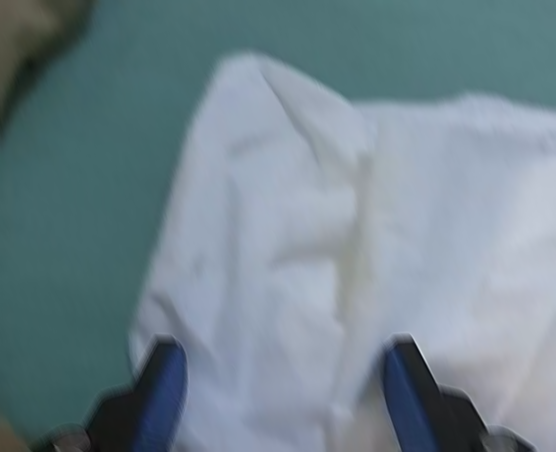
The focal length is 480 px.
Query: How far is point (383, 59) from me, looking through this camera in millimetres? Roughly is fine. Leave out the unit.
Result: 208
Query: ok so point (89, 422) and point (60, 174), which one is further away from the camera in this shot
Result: point (60, 174)
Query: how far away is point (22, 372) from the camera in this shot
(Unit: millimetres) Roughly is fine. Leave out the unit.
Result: 115
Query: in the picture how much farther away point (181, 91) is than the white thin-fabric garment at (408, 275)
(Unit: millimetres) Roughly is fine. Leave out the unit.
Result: 40
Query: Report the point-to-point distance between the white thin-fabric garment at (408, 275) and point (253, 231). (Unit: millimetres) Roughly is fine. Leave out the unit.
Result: 46
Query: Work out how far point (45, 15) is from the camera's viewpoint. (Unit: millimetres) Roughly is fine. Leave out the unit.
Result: 147
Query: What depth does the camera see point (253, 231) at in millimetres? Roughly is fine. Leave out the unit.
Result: 138
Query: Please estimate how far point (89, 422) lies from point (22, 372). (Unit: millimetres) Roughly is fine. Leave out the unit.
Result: 49
